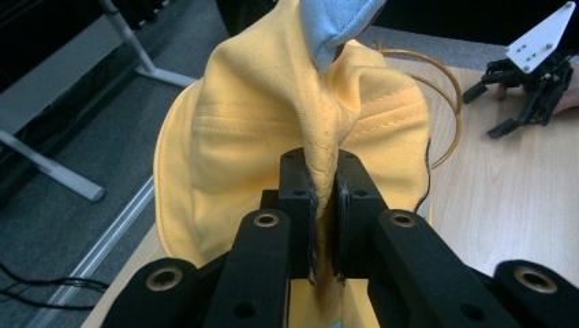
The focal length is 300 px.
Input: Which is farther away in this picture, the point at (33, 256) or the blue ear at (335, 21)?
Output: That's the point at (33, 256).
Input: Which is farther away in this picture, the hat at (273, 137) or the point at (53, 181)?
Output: That's the point at (53, 181).
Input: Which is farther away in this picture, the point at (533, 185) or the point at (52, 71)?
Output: That's the point at (52, 71).
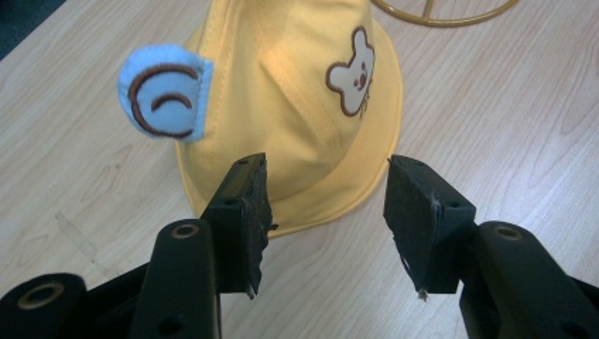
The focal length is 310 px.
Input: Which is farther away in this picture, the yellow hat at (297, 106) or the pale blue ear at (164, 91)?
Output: That's the yellow hat.
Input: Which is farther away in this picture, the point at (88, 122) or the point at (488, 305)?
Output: That's the point at (88, 122).
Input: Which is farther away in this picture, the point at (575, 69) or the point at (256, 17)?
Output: That's the point at (575, 69).
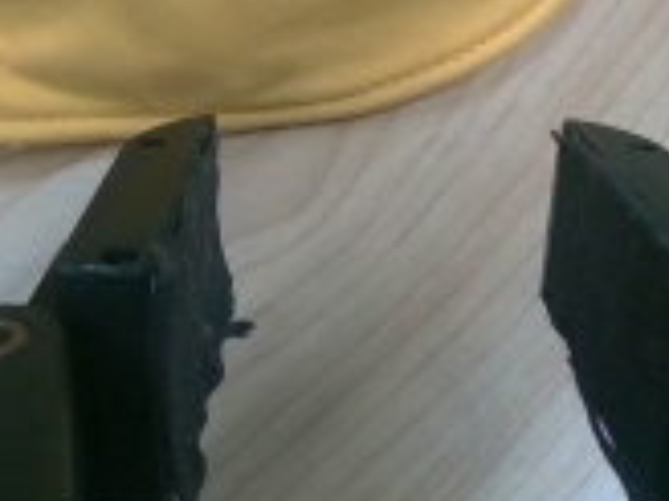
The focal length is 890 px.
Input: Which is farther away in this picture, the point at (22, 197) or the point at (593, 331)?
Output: That's the point at (22, 197).
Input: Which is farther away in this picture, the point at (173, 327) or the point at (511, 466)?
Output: That's the point at (511, 466).
